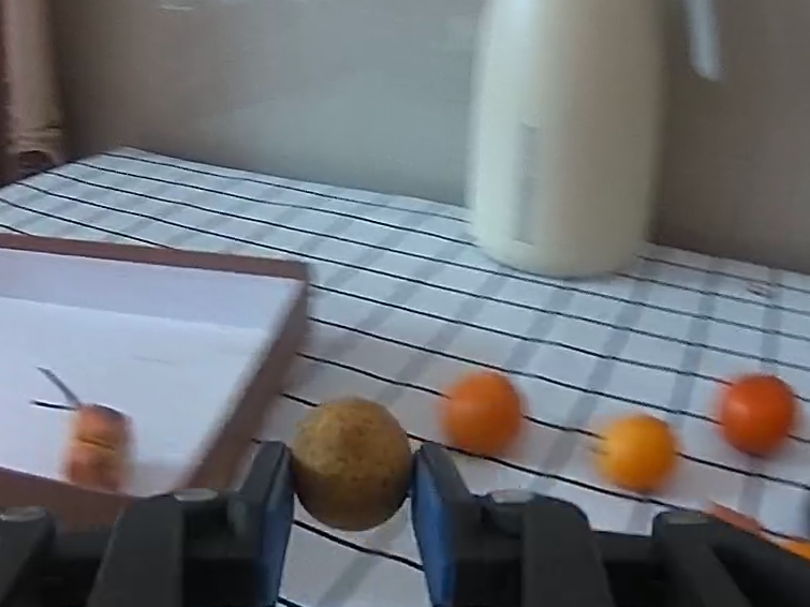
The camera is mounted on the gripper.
Query: Compared to the small orange fruit located at 482,408, is the tan round fruit located at 351,452 more to the left or to the right in this photo?
Result: left
Query: Does the tan round fruit located at 351,452 have to move farther from or closer to the camera to get to the small orange fruit located at 482,408?
Result: farther
Query: Is the 2cm opening of the gripper too small for the small orange fruit located at 482,408? Yes or no?
Result: Yes.
